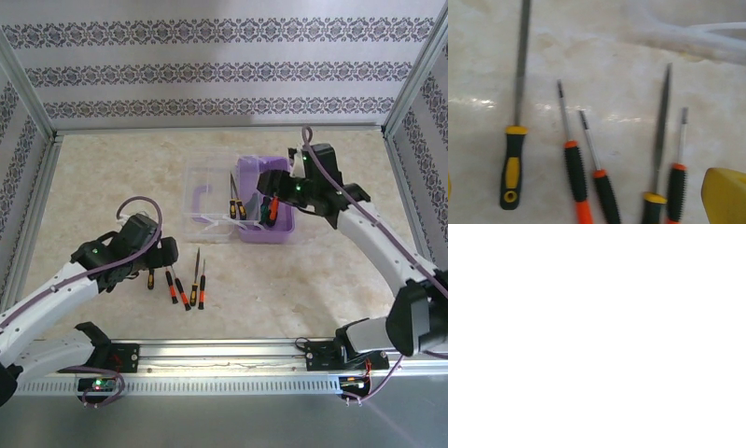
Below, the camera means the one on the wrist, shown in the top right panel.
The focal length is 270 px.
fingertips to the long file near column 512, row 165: 4.4 in
